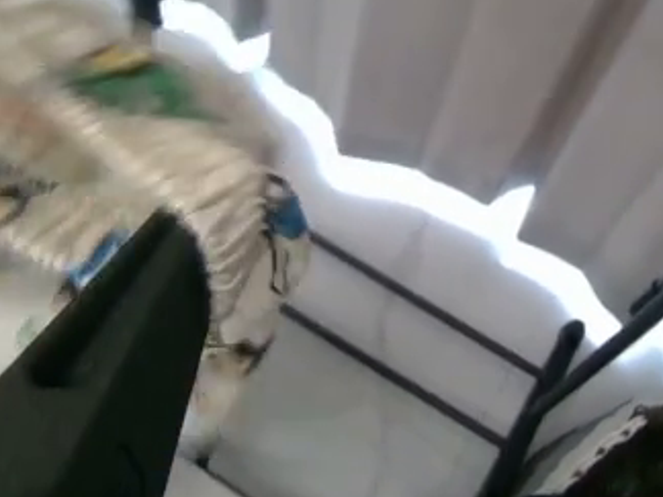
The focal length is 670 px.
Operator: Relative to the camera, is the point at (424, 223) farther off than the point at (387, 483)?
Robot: yes
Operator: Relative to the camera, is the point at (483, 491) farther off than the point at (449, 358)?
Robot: no
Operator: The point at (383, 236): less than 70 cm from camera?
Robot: no
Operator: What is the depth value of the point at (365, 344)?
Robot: I'd estimate 112.9 cm.
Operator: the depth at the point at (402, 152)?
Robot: 123.2 cm from the camera.
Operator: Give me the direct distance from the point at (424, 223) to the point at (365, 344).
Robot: approx 24.8 cm
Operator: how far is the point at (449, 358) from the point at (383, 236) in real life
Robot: About 25.0 cm.
